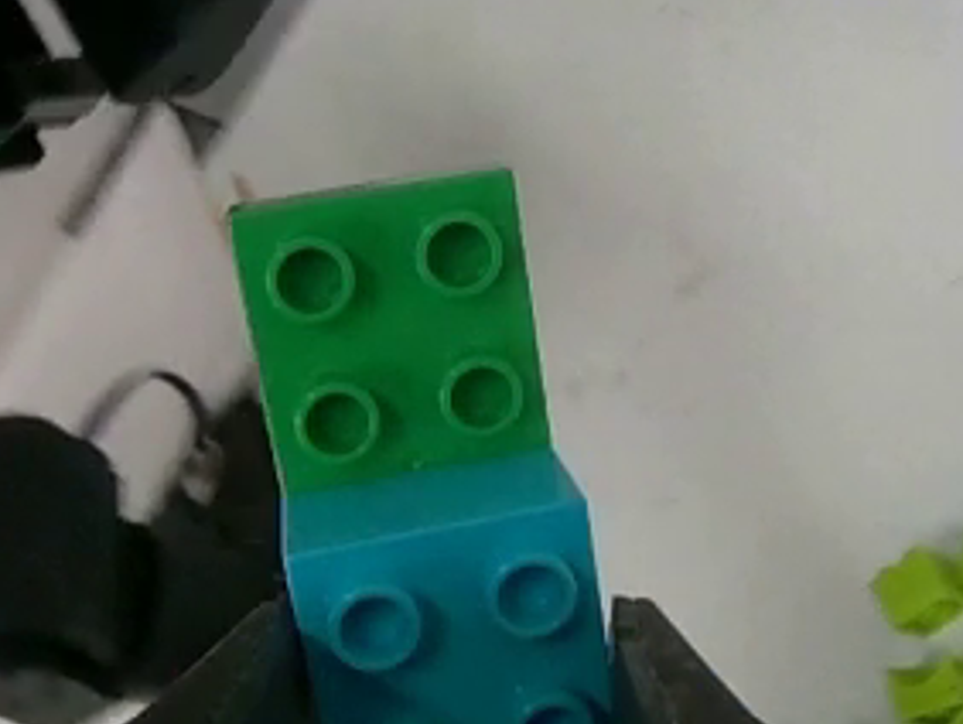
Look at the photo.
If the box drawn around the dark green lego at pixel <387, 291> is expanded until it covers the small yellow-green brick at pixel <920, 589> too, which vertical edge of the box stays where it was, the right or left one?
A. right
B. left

B.

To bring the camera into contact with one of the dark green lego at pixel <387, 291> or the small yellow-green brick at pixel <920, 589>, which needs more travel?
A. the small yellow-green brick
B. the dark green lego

A.

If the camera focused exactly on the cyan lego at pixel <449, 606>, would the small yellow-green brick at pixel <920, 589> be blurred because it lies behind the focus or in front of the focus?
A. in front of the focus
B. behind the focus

B.

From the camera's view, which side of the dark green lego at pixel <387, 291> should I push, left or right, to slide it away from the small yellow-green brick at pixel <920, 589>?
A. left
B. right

B.

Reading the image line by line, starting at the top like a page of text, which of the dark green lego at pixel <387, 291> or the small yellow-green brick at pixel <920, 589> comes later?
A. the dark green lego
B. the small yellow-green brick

B.

